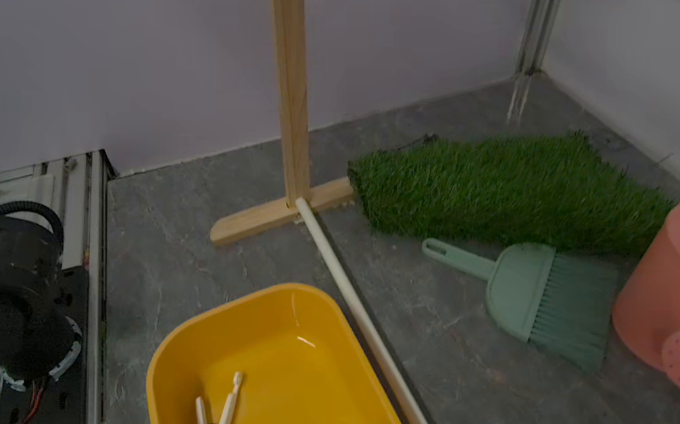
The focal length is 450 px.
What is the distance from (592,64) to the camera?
70.9 centimetres

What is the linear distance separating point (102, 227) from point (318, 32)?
0.378 m

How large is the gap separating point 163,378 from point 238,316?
0.077 meters

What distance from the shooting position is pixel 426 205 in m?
0.509

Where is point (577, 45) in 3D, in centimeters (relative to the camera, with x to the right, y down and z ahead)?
(37.1, -24.2, 72.9)

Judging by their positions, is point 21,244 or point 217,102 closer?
point 21,244

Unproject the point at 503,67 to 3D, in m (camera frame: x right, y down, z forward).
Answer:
(0.280, -0.231, 0.798)

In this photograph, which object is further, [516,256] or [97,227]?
[97,227]

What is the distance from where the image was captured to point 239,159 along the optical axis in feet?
2.112

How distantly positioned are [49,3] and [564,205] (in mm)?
615

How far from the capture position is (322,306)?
400mm

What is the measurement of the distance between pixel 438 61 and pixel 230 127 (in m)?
0.345

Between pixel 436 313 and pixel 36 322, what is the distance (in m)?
0.357

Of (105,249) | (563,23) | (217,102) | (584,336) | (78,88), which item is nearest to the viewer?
(584,336)

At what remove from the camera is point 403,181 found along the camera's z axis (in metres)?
0.520

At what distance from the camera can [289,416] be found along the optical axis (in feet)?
1.269

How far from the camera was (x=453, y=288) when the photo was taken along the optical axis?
1.587ft

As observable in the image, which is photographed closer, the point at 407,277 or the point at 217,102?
the point at 407,277

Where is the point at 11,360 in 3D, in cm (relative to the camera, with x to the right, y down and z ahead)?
(-28.4, 12.0, 38.0)

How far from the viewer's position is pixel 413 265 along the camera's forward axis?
50.7cm

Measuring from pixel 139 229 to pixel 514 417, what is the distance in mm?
452

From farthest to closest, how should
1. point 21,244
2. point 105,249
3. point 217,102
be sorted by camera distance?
1. point 217,102
2. point 105,249
3. point 21,244

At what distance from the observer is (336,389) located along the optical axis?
0.401 m
